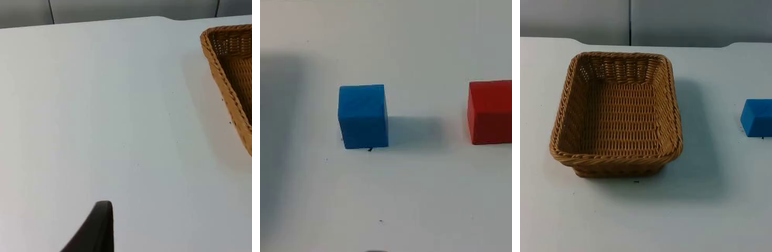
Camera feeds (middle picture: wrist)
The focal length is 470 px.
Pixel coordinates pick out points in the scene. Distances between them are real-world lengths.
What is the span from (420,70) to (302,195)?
0.225 m

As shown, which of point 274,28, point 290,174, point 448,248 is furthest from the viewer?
point 274,28

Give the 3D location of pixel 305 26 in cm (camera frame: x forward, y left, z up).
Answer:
(67.4, 11.1, 13.7)

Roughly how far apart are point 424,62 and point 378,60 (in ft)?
0.194

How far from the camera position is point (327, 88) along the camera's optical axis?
577 mm

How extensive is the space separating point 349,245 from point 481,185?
140mm

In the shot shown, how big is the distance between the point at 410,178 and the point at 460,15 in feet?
0.979

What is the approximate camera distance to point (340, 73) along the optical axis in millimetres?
596

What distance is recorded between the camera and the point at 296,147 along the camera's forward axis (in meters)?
0.510

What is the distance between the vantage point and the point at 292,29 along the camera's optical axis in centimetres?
66.9

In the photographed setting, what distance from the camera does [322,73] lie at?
1.958 feet

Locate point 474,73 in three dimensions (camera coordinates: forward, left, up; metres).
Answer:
(0.579, -0.108, 0.063)

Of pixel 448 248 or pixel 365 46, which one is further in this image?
pixel 365 46

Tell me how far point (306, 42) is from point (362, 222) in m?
0.304

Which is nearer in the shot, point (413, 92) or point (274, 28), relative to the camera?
point (413, 92)

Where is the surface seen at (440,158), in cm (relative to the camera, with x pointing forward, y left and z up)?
(48.6, -5.6, -3.4)

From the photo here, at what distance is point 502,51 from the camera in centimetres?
60.7

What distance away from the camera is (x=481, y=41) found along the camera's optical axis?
0.625m

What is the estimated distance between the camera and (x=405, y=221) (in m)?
0.433

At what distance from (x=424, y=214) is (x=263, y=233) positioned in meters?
0.149

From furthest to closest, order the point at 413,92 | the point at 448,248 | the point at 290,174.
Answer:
the point at 413,92, the point at 290,174, the point at 448,248

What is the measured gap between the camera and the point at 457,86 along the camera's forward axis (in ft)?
1.853

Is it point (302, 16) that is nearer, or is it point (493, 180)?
point (493, 180)
